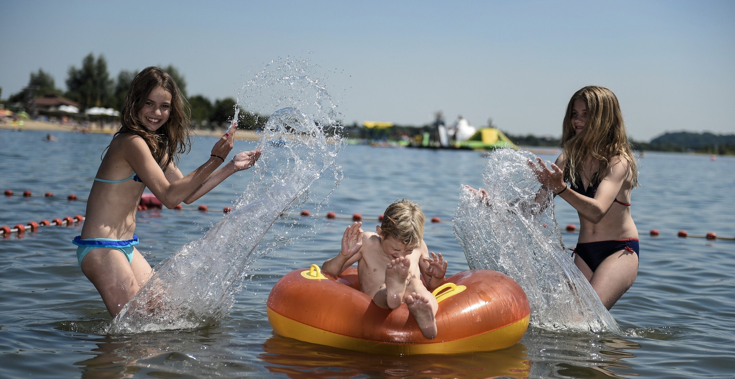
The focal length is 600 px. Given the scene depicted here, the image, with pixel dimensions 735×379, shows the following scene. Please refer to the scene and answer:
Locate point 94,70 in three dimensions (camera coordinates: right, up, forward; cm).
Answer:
(-3607, 1573, 7888)

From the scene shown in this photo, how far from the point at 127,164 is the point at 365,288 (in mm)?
1795

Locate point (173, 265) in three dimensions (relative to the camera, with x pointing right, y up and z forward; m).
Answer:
(-1.34, -0.53, 4.14)

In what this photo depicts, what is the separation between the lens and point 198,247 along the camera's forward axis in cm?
427

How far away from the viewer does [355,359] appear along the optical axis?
373 cm

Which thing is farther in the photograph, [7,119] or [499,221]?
[7,119]

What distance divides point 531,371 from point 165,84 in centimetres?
306

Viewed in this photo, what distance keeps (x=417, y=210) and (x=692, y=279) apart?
15.1ft

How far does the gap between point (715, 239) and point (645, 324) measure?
583 centimetres

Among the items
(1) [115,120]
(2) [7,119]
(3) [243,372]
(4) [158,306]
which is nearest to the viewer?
(3) [243,372]

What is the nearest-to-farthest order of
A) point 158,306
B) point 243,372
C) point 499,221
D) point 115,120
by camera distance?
point 243,372 < point 158,306 < point 499,221 < point 115,120

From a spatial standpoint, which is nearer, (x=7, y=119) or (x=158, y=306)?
(x=158, y=306)

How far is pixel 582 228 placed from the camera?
4.69 m

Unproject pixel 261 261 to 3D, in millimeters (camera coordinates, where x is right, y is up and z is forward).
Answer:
(-1222, -829, 6891)

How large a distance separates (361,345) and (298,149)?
160cm

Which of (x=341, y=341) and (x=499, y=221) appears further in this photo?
(x=499, y=221)

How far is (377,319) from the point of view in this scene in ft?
12.2

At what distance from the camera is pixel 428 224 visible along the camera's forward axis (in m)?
10.2

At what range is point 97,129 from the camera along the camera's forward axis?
2377 inches

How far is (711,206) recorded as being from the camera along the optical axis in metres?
15.1

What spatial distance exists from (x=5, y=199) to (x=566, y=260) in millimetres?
9532

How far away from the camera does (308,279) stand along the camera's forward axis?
411cm

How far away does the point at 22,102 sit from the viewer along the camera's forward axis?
7238cm
